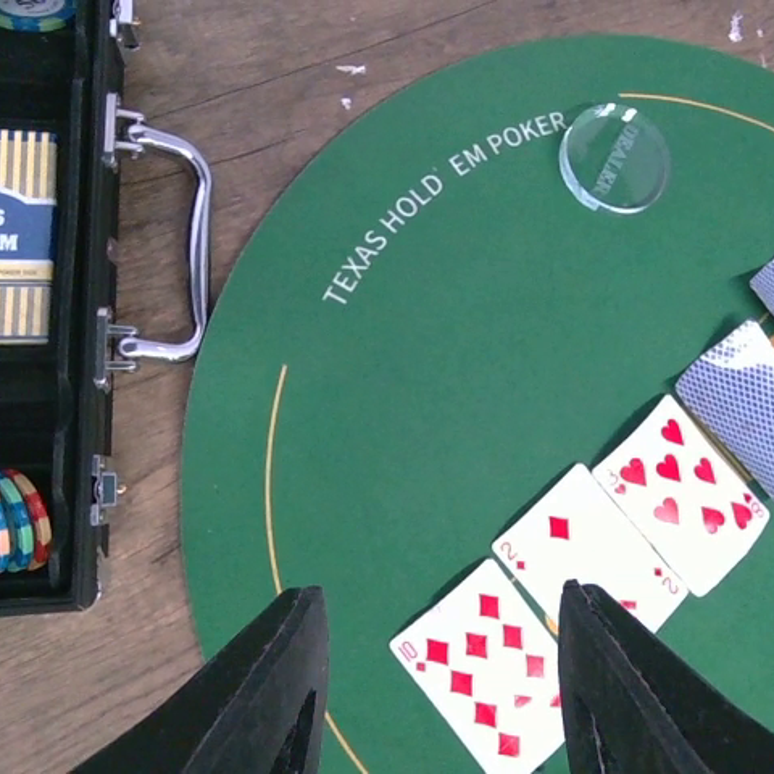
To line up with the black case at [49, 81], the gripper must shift left.
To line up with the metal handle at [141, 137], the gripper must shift left.
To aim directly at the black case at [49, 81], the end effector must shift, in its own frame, up.
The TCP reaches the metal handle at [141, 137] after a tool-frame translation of 131 mm left, 58 mm up and 221 mm forward.
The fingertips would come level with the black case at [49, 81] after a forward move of 243 mm.
